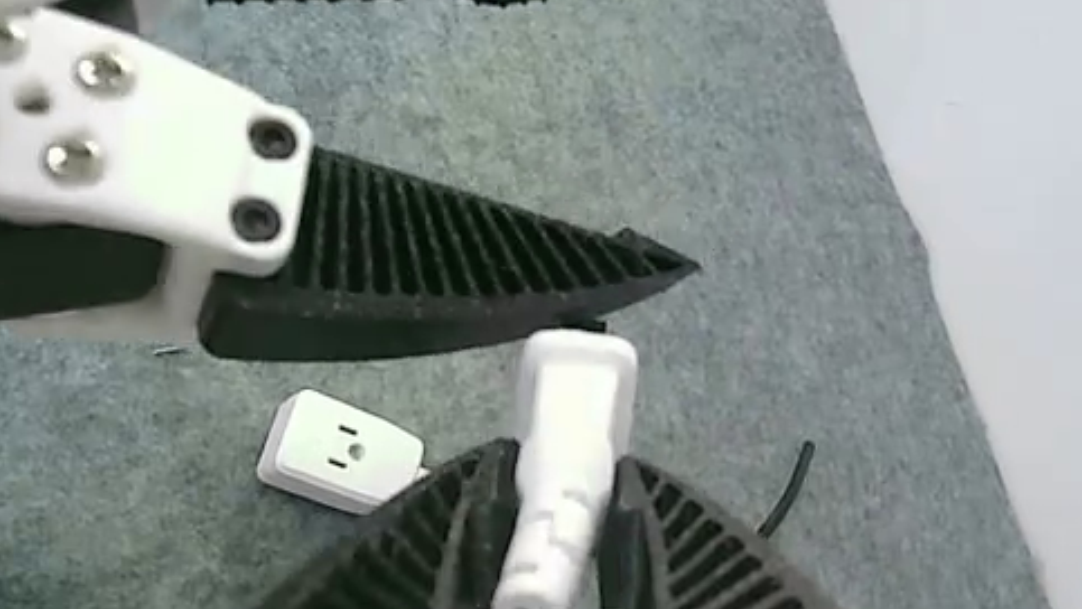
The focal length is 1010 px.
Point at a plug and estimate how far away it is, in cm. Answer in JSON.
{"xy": [332, 453], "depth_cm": 33.3}
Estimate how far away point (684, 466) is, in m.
0.426
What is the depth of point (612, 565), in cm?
12.1
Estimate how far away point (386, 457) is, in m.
0.345
